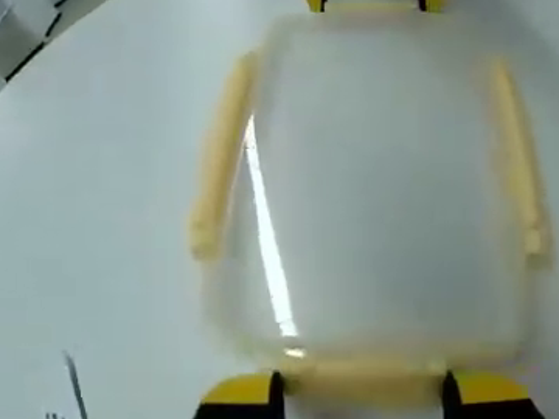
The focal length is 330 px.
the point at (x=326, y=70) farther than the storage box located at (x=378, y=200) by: 0.036m
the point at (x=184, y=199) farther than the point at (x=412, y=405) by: 0.064m
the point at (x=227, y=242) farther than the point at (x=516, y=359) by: 0.055m
